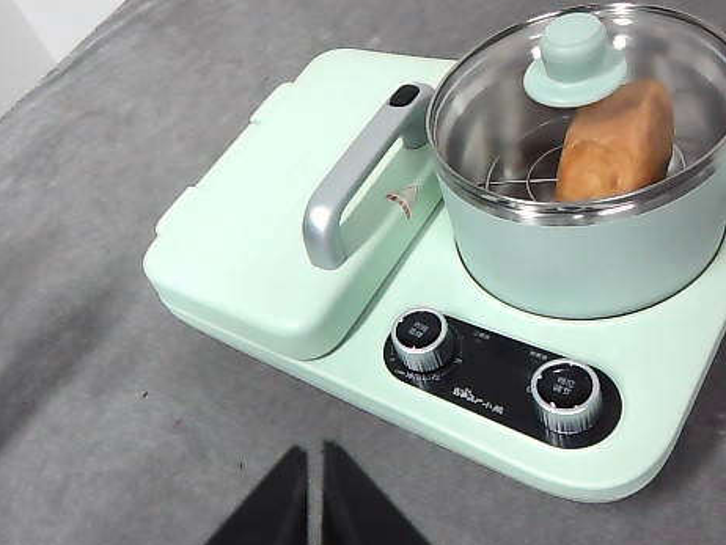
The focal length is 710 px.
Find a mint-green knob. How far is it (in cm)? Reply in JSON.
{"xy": [579, 69], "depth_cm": 34.6}
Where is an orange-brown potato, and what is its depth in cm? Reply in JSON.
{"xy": [618, 143], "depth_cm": 36.0}
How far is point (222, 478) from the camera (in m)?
0.475
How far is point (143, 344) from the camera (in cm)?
57.4
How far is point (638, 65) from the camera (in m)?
0.380
